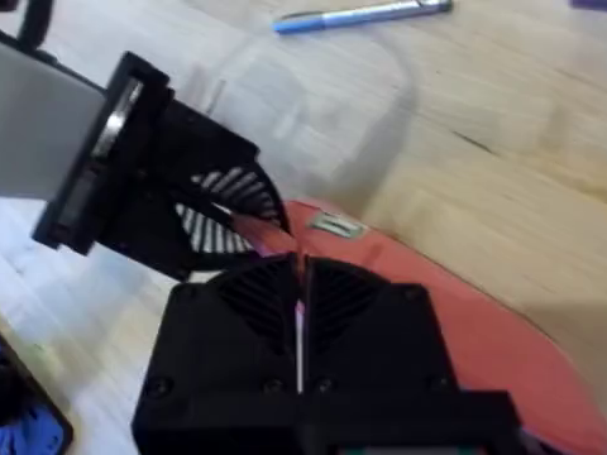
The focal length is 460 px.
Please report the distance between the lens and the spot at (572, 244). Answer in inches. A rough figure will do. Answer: 11 in
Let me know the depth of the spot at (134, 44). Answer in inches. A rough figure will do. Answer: 18 in
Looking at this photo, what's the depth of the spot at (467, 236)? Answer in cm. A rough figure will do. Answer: 31 cm
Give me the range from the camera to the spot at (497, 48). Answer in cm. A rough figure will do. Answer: 32 cm
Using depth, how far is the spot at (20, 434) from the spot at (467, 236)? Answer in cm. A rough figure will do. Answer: 43 cm
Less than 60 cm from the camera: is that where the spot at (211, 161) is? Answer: yes
